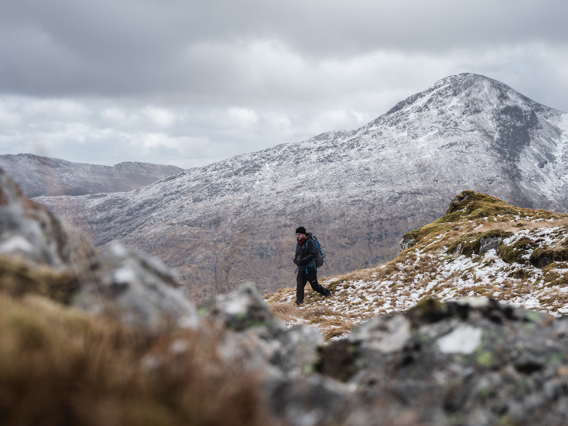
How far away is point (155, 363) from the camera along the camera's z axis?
77.7 inches

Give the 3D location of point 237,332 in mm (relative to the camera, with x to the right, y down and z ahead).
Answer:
(-491, 1293, 3576)

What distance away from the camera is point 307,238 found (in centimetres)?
1641

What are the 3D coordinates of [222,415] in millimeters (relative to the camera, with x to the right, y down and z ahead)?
(-308, 1042, 1699)

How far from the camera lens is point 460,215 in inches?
1345

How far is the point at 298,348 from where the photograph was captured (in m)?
3.50

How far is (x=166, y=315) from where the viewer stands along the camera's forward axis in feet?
8.61

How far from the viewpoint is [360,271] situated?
2380 centimetres

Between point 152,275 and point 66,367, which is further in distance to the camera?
point 152,275

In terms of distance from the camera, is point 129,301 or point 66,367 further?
point 129,301

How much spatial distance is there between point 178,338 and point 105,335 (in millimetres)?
436

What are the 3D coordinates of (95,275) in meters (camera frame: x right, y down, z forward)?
(-1.71, 0.58, 3.12)

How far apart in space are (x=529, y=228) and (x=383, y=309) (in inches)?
558

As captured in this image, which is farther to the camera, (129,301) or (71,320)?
(129,301)

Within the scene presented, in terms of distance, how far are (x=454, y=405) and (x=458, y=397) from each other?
7cm

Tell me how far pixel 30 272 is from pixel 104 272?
1.77 ft

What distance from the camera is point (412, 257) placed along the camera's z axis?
77.4 feet

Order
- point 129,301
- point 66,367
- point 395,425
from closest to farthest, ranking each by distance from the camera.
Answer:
point 66,367 < point 395,425 < point 129,301

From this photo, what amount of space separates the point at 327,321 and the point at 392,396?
1087cm

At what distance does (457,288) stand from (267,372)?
1598 centimetres

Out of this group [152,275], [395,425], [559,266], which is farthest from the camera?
[559,266]

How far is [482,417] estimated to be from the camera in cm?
247

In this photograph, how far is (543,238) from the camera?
1653 centimetres
